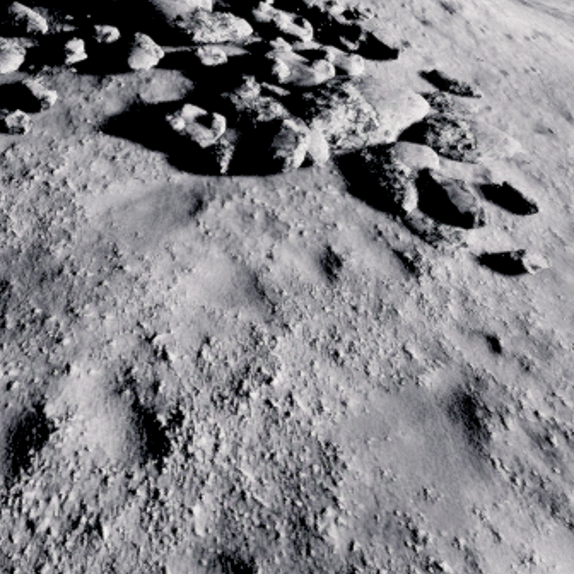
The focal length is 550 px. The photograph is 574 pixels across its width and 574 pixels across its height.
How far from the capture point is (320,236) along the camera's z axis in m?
7.38

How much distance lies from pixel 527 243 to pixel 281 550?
20.4 feet

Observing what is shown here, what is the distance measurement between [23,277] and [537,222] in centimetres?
755

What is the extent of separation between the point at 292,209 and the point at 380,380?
285cm

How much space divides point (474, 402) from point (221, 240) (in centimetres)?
336

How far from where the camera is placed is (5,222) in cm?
620

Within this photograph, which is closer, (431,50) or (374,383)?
(374,383)

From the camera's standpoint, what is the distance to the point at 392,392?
578 cm

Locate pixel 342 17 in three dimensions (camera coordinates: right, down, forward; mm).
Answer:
(1128, -5875, 12425)

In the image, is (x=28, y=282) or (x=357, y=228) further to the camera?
(x=357, y=228)

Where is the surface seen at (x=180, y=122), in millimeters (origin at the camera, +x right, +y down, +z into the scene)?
(-1615, -2451, 8034)

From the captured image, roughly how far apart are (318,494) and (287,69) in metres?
7.53

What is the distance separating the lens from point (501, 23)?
16.9 metres

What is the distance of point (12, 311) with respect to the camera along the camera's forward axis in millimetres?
5259

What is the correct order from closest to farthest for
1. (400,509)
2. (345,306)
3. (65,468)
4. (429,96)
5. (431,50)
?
(65,468), (400,509), (345,306), (429,96), (431,50)

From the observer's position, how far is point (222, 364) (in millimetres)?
5423

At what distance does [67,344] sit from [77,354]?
176mm

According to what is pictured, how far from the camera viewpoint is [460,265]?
7.73 metres

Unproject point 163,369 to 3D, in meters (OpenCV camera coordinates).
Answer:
(-1.21, 0.81, 5.16)

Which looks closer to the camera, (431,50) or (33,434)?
(33,434)

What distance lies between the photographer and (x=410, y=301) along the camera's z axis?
690 centimetres

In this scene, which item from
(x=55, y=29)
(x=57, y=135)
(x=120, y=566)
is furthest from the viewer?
(x=55, y=29)

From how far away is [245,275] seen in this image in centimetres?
648
